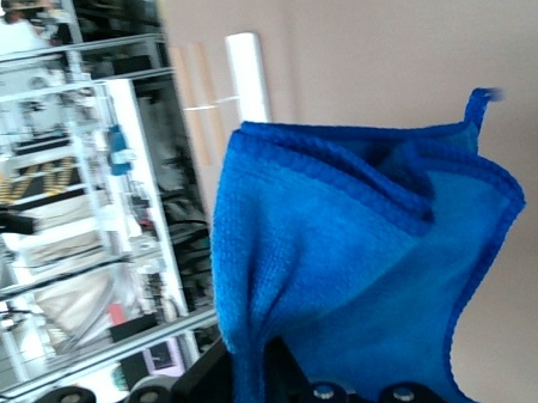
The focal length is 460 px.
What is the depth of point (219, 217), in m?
0.14
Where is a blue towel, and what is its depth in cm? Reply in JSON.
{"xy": [359, 236], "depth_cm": 13.6}
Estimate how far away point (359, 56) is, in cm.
58.0
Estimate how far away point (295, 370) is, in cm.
13.1
